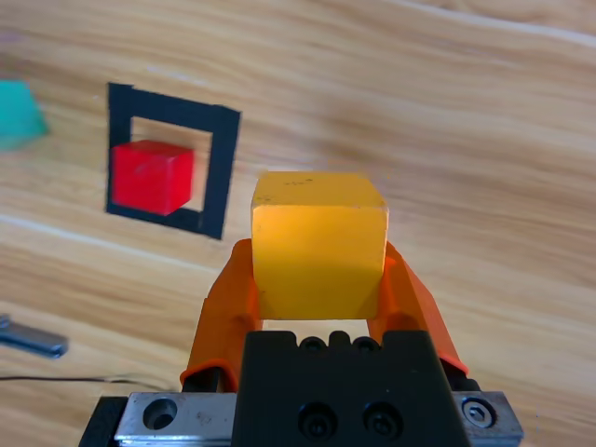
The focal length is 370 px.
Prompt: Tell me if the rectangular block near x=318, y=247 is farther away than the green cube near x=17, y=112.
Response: No.

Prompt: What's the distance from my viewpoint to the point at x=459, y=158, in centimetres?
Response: 25.0 cm.

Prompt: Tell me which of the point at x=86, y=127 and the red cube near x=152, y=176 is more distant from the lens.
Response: The point at x=86, y=127.

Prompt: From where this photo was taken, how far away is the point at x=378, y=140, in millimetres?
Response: 254 mm.

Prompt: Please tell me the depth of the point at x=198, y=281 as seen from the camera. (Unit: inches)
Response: 12.3 in.

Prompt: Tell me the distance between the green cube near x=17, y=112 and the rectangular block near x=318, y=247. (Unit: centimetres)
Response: 27.0 cm.

